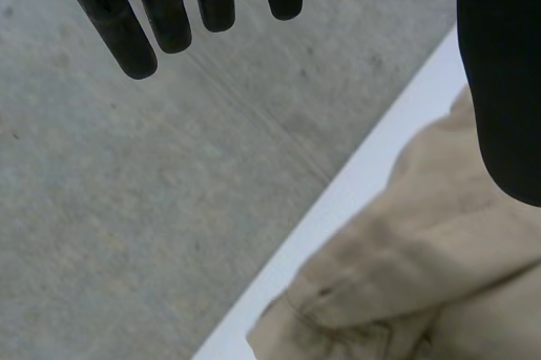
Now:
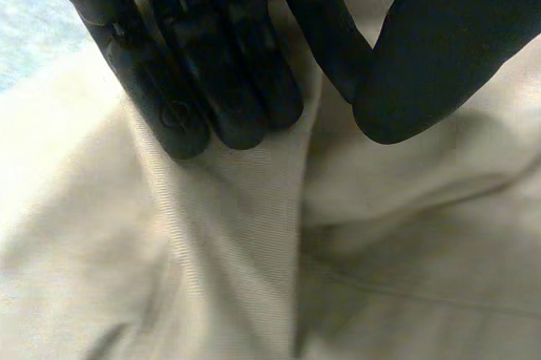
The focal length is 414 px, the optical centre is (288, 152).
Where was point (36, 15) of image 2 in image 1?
[254, 179]
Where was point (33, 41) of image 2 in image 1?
[251, 201]
